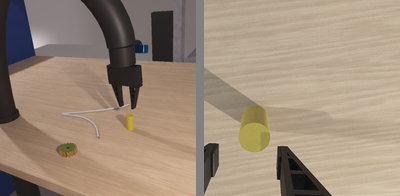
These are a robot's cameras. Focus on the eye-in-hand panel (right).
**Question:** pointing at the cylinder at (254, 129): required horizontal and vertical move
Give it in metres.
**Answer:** right 0.003 m, up 0.007 m

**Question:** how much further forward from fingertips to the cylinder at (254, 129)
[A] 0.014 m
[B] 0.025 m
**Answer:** [B]

